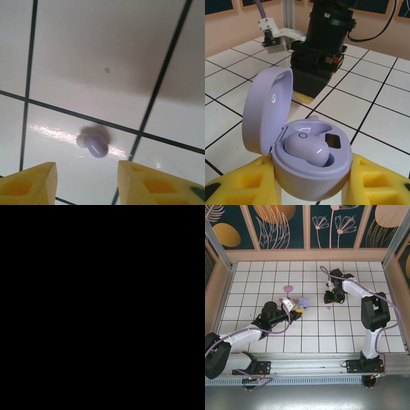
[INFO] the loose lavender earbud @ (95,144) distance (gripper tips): 4.2 centimeters
